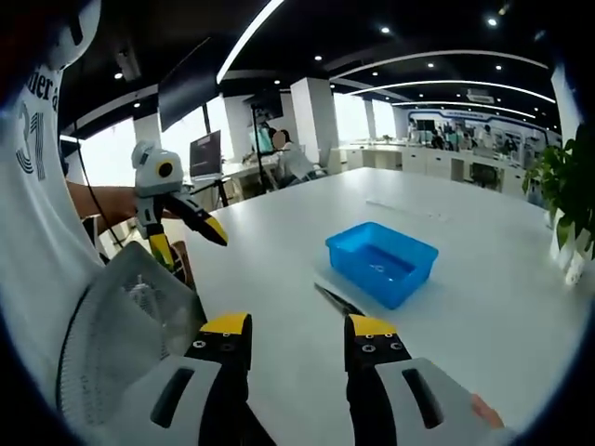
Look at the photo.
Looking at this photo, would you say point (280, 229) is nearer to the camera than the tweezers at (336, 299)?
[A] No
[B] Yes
A
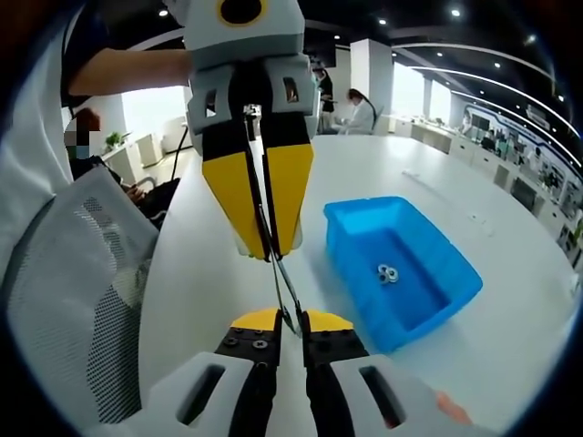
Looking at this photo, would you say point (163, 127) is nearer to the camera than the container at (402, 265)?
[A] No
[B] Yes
A
